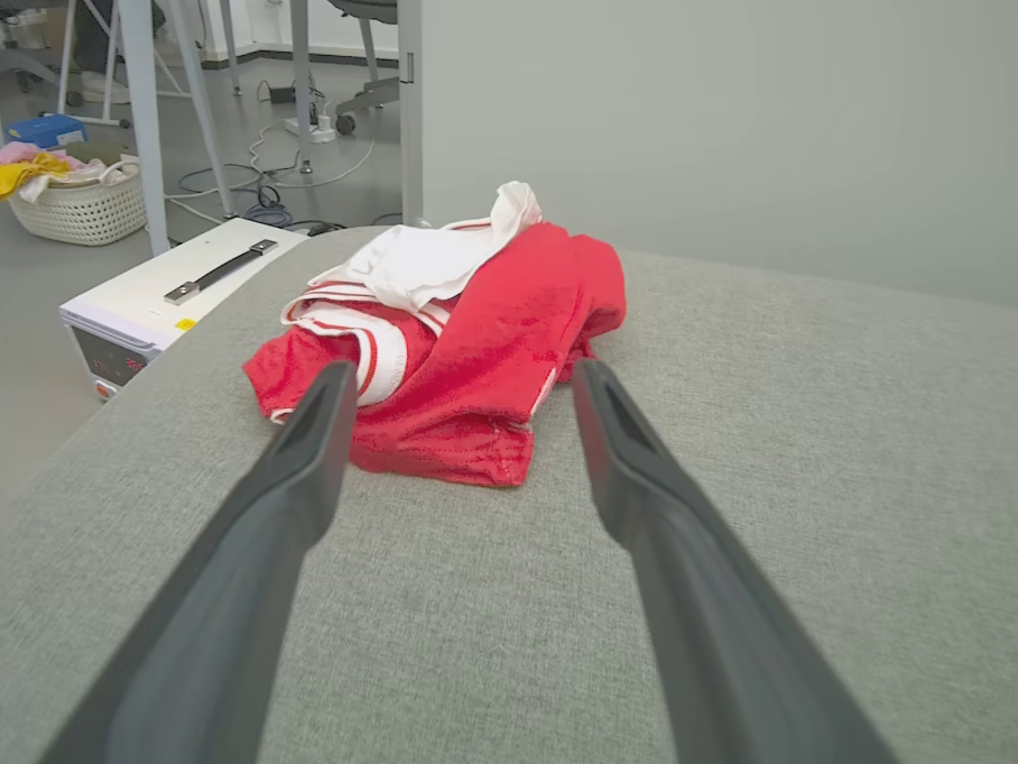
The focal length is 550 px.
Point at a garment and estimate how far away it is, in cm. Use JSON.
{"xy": [470, 353], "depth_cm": 25.5}
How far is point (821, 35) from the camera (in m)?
0.518
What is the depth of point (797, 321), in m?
0.356
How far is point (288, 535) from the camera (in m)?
0.073
